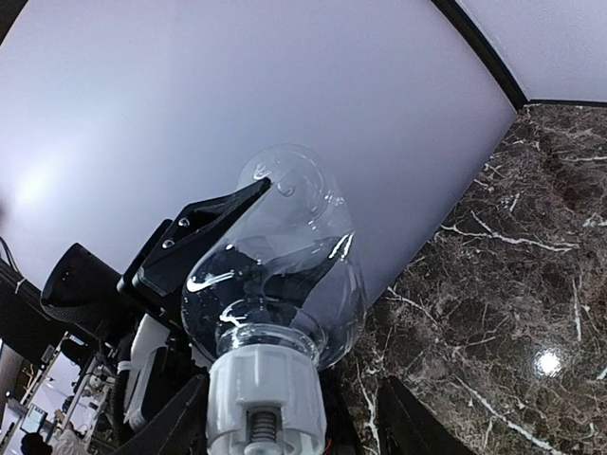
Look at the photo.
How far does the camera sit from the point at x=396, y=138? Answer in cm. 58.0 cm
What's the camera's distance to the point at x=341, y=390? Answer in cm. 53.4 cm
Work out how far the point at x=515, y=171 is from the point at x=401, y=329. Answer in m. 0.354 m
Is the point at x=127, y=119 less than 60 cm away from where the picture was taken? yes
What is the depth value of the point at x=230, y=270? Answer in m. 0.113 m
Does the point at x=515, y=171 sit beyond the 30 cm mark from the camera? yes
